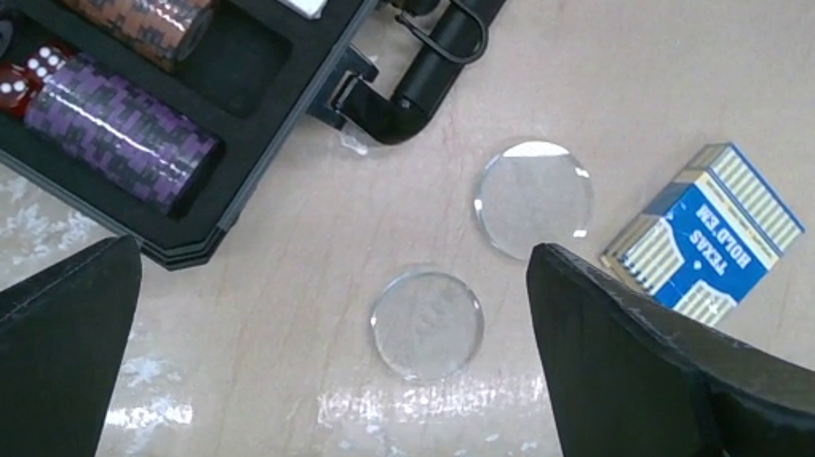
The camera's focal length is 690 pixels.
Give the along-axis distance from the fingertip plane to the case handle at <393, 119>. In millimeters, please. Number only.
149
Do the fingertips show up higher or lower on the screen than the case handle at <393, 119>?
lower
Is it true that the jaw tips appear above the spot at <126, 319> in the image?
yes
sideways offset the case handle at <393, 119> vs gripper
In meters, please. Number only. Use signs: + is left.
-0.02
